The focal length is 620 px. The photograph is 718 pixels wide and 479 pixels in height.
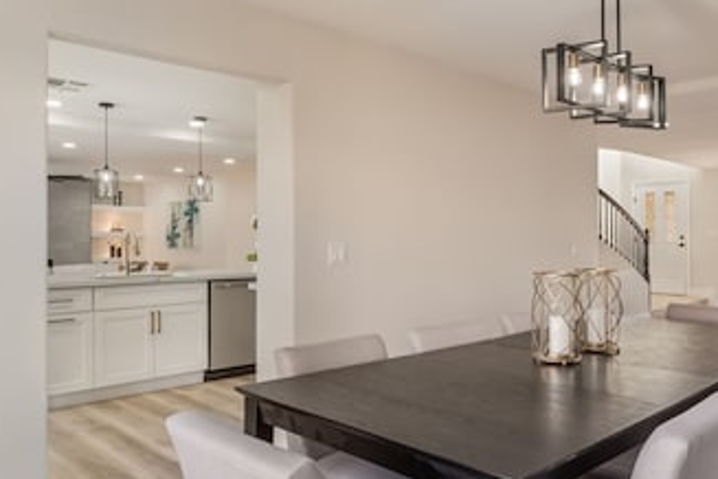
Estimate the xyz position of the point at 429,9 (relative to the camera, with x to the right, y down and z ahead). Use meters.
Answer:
(0.38, -1.22, 3.27)

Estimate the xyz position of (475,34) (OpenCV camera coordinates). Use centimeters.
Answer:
(70, -122, 363)

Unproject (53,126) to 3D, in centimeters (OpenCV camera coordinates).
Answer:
(-312, -117, 667)

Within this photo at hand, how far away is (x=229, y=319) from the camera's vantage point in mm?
5284

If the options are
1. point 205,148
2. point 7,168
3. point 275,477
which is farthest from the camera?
point 205,148

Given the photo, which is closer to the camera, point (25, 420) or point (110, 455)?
point (25, 420)

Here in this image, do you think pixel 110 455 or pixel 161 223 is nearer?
pixel 110 455

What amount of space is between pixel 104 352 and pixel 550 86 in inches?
145

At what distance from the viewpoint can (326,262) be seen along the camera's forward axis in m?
3.53

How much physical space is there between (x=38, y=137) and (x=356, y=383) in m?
1.65

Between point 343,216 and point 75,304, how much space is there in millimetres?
2129

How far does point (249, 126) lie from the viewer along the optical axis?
658 centimetres

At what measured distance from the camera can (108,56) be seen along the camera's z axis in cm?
411

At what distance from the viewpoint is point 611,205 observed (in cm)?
938

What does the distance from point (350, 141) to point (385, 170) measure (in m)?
0.32

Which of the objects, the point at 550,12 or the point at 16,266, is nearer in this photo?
the point at 16,266

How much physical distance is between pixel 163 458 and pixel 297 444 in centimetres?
156

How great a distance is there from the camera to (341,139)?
3.60 metres

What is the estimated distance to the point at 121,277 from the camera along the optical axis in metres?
4.76

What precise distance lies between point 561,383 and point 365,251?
1.94 m

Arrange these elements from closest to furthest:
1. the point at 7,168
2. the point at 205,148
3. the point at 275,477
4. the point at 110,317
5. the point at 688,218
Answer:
the point at 275,477 < the point at 7,168 < the point at 110,317 < the point at 205,148 < the point at 688,218

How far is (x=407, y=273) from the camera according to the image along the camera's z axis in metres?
3.97

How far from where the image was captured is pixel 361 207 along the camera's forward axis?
369cm
